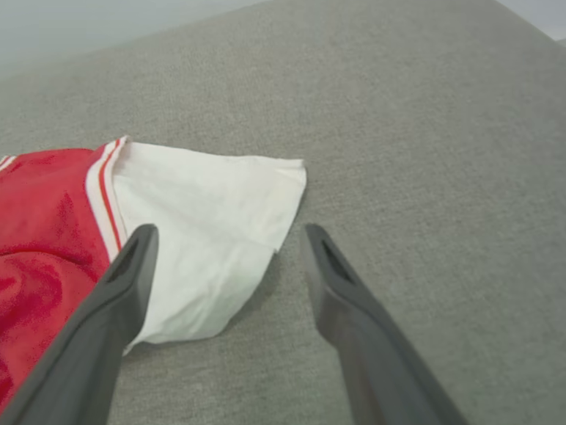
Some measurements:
What's the length of the vector from the surface at (553, 211) to the surface at (201, 197), in metres? A rough figure will do. Use a full sentence. Answer: distance from the surface at (553, 211) to the surface at (201, 197) is roughly 0.19m
What's the distance to the surface at (201, 197) from the camera position, in metres? A rough figure will do. Use a full sentence. Answer: The photo places the surface at (201, 197) at a depth of 0.20m.
How far is the surface at (45, 26) located from the surface at (90, 335), in metres? A rough figure will do. Use a full sentence. Answer: The distance separating the surface at (45, 26) and the surface at (90, 335) is roughly 0.60m.
Can you tell if the surface at (45, 26) is more than 0.3m away from the camera? Answer: Yes
Depth reading at the surface at (216, 156), in metres? A rough figure will do. Use a full sentence. Answer: In camera coordinates, the surface at (216, 156) has a depth of 0.23m.
Guess how far the surface at (69, 291) is from the lens. Use metres. A rough figure will do. Use a full sentence. Answer: The distance between the lens and the surface at (69, 291) is 0.16m.
